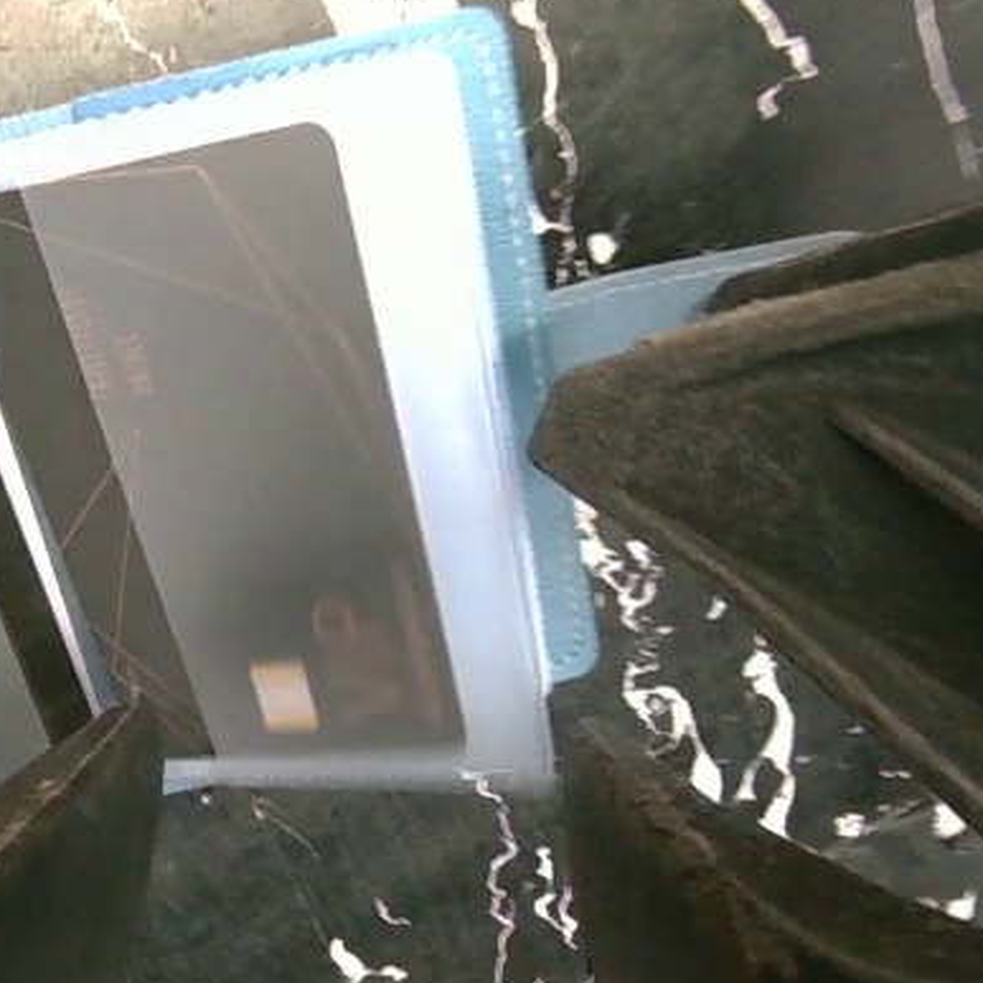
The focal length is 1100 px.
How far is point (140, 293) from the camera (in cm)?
14.5
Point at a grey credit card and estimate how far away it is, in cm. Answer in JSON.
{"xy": [163, 285], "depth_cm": 14.5}
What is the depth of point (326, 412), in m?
0.15
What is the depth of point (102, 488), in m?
0.15
